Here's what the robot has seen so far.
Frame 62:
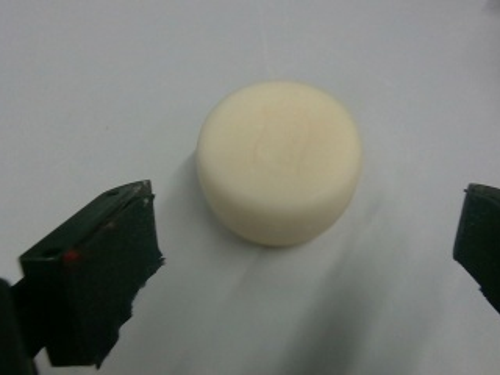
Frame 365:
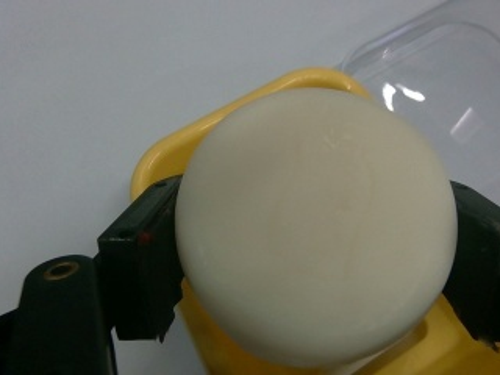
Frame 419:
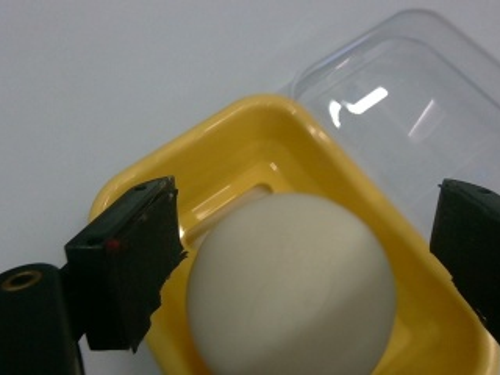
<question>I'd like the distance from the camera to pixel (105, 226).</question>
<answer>7.3 centimeters.</answer>
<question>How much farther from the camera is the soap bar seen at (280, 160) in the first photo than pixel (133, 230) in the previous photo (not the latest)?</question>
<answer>4.9 centimeters.</answer>
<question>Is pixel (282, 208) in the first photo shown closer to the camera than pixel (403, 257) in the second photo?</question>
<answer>Nope.</answer>
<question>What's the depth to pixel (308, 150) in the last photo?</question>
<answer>14.2 centimeters.</answer>
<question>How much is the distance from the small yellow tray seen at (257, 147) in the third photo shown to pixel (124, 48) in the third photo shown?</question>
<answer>10.5 centimeters.</answer>
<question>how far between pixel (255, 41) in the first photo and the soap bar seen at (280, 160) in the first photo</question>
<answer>11.8 centimeters.</answer>
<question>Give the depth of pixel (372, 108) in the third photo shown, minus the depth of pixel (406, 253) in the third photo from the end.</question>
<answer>3.1 centimeters.</answer>
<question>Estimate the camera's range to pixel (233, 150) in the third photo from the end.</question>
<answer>12.3 centimeters.</answer>
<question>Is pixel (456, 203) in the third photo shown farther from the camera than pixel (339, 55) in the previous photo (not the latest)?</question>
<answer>Nope.</answer>
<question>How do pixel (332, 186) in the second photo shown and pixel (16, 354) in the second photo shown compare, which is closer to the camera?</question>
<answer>Pixel (16, 354) in the second photo shown.</answer>
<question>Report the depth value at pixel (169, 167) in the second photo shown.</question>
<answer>13.8 centimeters.</answer>
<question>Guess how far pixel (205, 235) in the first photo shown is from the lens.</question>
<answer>15.0 centimeters.</answer>
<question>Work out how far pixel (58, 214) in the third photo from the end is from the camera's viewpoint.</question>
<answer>15.8 centimeters.</answer>
